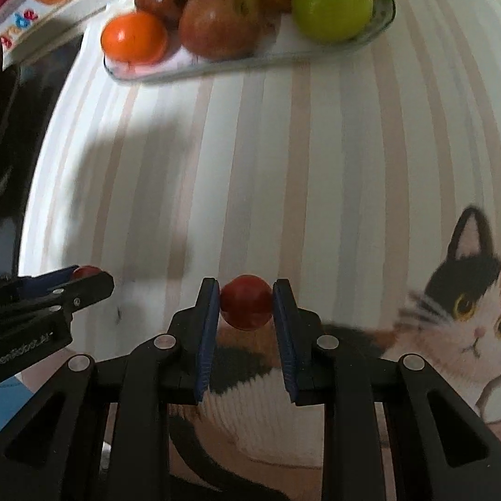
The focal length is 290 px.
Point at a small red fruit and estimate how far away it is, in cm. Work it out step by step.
Location: (247, 295)
Endpoints: (246, 274), (246, 330)
Apparent span = 330 - 274 = 56 px
True span ≈ 2.5 cm
Distance = focal length × true span / apparent span = 290 × 2.5 / 56 = 12.9 cm
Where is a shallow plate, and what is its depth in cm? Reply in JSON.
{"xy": [286, 46], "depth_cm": 19.7}
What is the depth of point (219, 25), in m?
0.164
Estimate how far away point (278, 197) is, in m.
0.185
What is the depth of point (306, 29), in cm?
16.7
